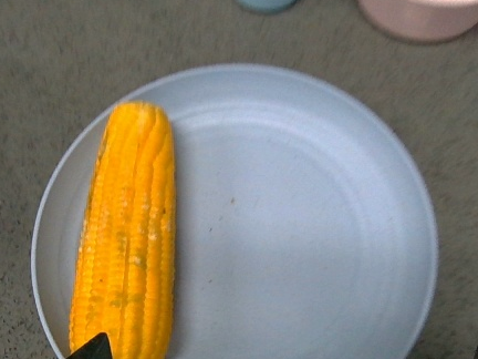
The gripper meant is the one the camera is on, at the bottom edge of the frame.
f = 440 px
Projected onto the approach axis, the distance from the fingertips to the plate at (x=308, y=229) comes to 161 millimetres.
Relative to the gripper, the corn at (x=123, y=300) is on the left.
In the pointing direction, the distance still to close between the jaws and the corn at (x=123, y=300) is 95 millimetres.
